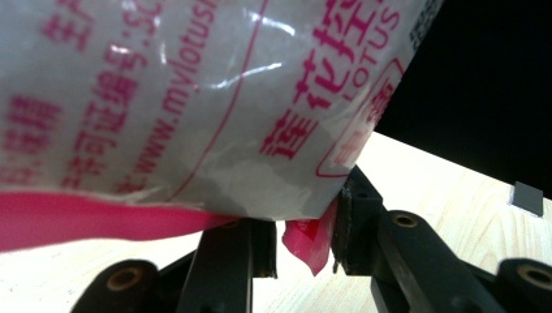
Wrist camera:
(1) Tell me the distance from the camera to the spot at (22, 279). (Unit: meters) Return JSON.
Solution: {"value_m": 0.137}
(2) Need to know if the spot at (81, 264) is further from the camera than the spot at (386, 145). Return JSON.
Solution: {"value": false}
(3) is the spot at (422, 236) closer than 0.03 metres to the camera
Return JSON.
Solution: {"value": false}
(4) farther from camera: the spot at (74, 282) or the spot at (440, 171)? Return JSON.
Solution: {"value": "spot at (440, 171)"}
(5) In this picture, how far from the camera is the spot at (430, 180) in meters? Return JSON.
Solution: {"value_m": 0.251}
